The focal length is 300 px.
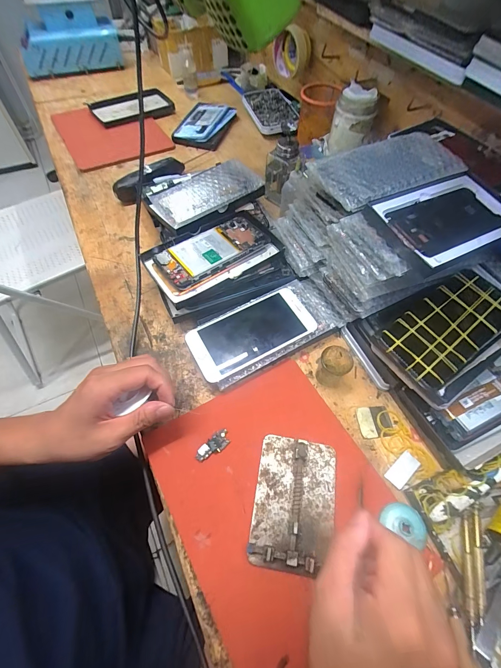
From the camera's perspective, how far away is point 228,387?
371 mm

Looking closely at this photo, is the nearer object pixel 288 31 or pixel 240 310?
pixel 240 310

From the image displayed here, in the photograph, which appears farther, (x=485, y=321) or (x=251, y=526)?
(x=485, y=321)

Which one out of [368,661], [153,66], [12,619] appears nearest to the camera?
[368,661]

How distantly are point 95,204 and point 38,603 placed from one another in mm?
545

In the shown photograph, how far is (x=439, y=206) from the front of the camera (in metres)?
0.338

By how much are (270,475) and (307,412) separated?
0.269 ft

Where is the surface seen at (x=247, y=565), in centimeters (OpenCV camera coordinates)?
(-0.3, 21.4, 27.9)

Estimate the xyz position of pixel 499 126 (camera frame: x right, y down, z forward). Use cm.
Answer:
(32.1, -26.7, 38.8)

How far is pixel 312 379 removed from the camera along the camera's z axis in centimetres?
38.6

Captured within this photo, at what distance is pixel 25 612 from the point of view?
261mm

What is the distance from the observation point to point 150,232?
503mm

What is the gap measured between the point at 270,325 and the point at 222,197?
23.6 centimetres

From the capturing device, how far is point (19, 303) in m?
1.170

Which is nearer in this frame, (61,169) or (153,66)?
(61,169)

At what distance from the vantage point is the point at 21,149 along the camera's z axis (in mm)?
1729

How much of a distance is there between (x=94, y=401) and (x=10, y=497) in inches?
8.97

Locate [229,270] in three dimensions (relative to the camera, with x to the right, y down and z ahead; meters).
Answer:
(-0.029, -0.089, 0.422)

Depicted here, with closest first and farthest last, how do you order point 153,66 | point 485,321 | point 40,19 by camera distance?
point 485,321 → point 40,19 → point 153,66

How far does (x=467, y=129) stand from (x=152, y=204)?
47.4 cm

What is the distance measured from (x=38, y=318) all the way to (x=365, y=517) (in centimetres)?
134.9

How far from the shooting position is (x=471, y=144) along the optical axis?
41.0cm

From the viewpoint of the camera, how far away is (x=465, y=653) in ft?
0.816
